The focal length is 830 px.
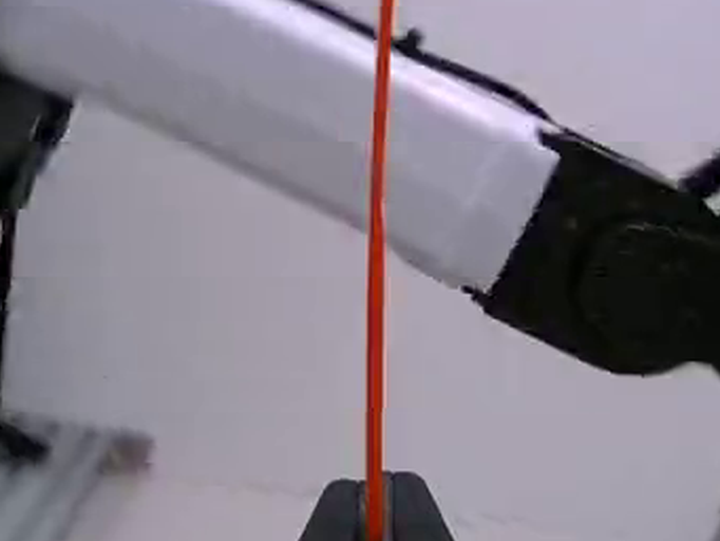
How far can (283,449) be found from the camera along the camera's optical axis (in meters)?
0.866

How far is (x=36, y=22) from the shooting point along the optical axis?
244 millimetres

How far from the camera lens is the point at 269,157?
244mm

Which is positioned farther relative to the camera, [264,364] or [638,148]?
[264,364]

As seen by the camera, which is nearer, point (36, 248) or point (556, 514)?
point (36, 248)

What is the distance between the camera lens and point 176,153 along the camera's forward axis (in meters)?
0.791

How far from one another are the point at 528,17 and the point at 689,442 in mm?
470

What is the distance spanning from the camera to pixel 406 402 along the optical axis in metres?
0.856

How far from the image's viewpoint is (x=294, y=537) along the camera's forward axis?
0.781 m

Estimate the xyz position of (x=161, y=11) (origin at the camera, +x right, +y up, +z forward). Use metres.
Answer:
(-0.058, 0.076, 0.238)

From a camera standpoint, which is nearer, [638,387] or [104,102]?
[104,102]

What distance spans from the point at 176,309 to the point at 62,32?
60.2 centimetres

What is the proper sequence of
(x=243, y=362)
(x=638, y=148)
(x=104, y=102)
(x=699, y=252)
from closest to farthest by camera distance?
1. (x=699, y=252)
2. (x=104, y=102)
3. (x=638, y=148)
4. (x=243, y=362)

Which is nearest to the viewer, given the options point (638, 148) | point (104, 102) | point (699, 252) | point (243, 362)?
point (699, 252)

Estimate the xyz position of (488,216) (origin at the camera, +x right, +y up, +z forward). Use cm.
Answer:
(3.6, 1.5, 23.2)

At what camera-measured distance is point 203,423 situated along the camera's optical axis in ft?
2.814

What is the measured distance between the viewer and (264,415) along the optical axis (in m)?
0.857

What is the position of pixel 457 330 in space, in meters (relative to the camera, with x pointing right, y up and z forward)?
(0.098, -0.060, 0.838)

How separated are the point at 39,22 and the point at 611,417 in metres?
0.749

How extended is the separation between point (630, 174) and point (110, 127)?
0.649 metres

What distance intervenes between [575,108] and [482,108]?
58.7 centimetres

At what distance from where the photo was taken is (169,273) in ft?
2.689

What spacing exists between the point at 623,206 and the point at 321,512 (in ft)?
0.541
